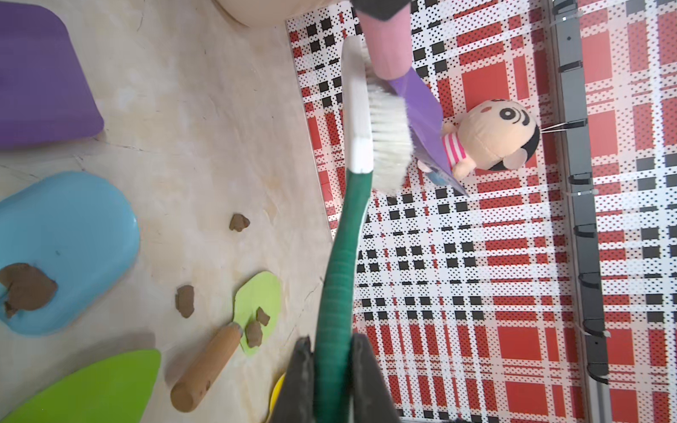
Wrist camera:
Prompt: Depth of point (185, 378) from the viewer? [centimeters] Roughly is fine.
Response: 22

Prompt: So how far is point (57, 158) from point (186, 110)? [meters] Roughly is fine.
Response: 0.13

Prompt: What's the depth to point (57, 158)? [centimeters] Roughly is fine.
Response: 18

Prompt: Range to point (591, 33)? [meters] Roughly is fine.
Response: 0.45

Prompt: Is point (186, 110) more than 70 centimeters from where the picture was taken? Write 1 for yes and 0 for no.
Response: 0

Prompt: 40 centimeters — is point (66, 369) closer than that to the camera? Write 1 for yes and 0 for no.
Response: 1

